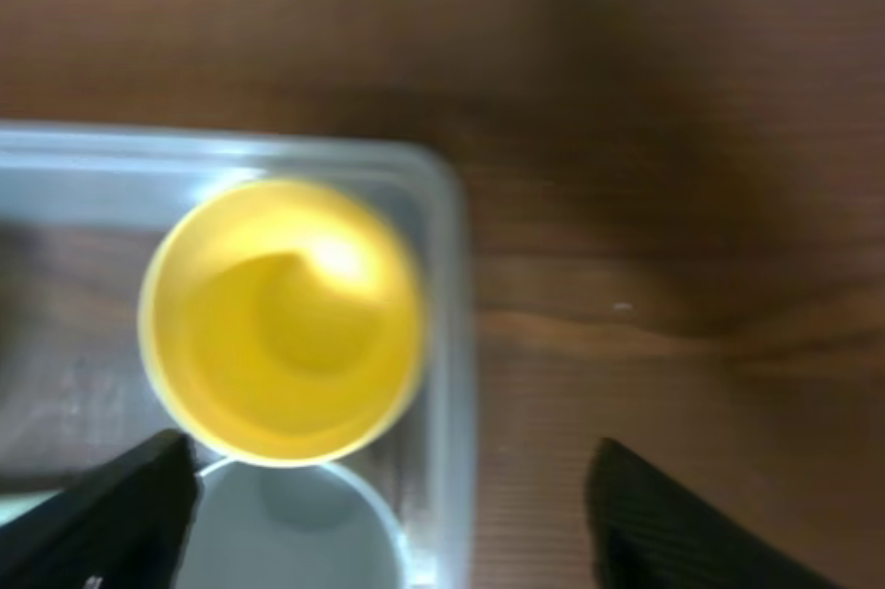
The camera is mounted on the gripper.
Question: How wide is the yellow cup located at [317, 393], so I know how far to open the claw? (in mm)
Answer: 77

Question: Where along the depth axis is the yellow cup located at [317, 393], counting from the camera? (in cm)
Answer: 17.0

